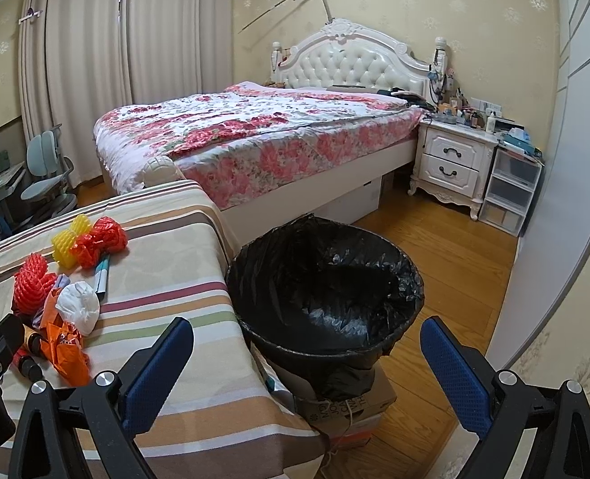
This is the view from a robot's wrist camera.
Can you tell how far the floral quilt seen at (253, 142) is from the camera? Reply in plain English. 0.83 m, roughly.
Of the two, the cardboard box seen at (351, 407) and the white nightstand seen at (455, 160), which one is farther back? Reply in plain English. the white nightstand
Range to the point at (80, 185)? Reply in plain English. Close to 2.27 m.
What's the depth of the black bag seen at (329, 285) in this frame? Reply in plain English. It's roughly 0.48 m from the lens.
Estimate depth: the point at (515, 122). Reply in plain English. 1.36 m or so.
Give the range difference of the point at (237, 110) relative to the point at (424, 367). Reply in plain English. Around 0.46 m deeper.
